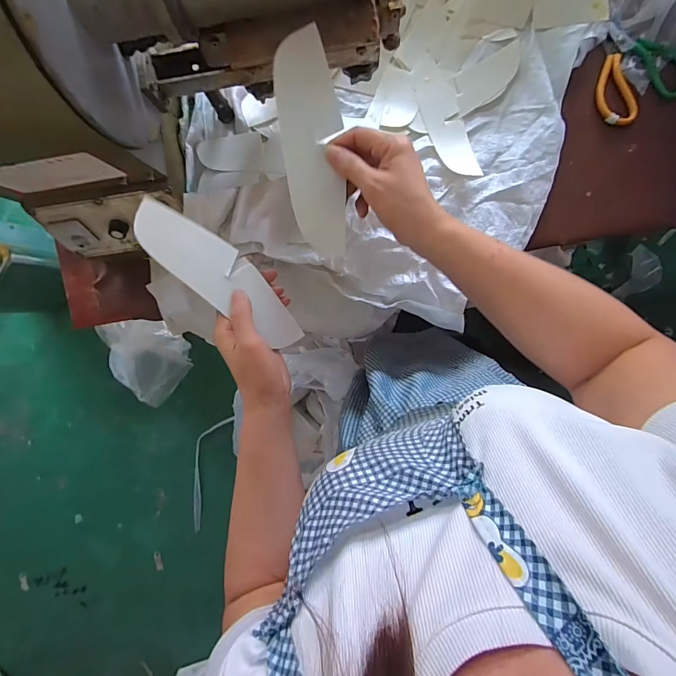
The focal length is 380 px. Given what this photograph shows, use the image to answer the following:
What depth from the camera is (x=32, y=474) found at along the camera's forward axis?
1.477m

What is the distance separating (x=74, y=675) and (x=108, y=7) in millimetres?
2170

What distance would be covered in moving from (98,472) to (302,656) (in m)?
1.569

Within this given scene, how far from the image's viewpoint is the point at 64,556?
1491 millimetres

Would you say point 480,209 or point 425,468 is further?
point 480,209

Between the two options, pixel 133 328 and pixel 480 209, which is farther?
pixel 133 328

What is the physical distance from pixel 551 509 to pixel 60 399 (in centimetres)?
168.1

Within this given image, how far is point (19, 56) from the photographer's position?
0.311 m

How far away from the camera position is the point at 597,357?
0.330 m

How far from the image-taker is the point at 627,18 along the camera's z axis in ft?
1.852

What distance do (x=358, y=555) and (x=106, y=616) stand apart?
6.017ft

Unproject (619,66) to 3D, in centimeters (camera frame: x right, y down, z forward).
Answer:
(42.1, -40.6, 57.3)

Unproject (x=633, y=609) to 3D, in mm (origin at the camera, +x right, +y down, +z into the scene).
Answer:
(123, 113, 159)

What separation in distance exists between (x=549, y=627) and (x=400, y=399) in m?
0.364

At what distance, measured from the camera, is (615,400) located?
30.5 cm

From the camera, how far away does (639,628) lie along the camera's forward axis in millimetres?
153

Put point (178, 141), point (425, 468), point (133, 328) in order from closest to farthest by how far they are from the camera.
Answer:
point (425, 468)
point (178, 141)
point (133, 328)

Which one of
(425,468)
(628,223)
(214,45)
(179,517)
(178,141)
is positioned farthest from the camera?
(179,517)

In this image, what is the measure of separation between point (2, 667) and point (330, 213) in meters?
2.173

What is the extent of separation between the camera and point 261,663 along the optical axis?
0.765 feet

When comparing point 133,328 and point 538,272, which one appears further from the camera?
point 133,328

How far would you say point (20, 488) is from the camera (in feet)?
4.861

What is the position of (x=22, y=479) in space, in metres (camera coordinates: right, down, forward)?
(-1.218, 0.545, 1.483)
